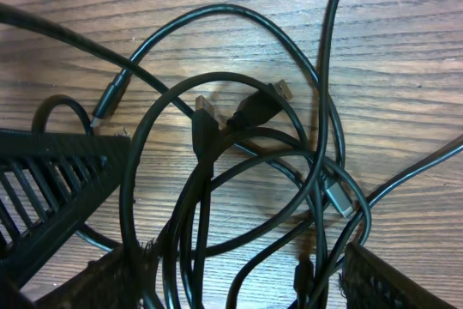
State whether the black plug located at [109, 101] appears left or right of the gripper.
left
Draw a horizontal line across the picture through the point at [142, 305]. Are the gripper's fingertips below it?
nope
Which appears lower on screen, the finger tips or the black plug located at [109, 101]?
the finger tips
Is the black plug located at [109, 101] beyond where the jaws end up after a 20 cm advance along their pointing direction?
nope
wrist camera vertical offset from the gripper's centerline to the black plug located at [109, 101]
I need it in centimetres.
up: 2.8
